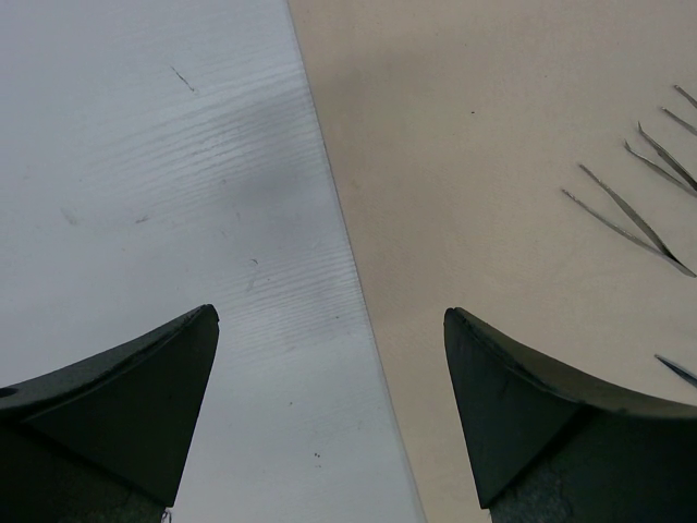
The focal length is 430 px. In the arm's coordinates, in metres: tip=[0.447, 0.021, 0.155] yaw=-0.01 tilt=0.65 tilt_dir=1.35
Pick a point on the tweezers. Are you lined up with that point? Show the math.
Tweezers: at (659, 247)
Spot straight below the gripper: (310, 239)
Gap right in the picture ~ 0.264 m
Gap up in the picture ~ -0.013 m
Picture right, in the arm's axes = (cos(yaw), sin(yaw)) = (cos(-0.01), sin(-0.01)) = (1.000, -0.010)
Picture up, in the arm's axes = (-sin(yaw), cos(yaw)) = (0.010, 1.000)
Move = gap right * picture right + gap up * picture up = 0.264 * (1.000, -0.010) + (-0.013) * (0.010, 1.000) = (0.264, -0.016) m
New position = tip + move = (0.447, 0.021) + (0.264, -0.016) = (0.711, 0.005) m
Length of the move = sqrt(0.264**2 + (-0.016)**2) = 0.264 m
Lined up (within 0.02 m)? 0.264 >= 0.02, so no
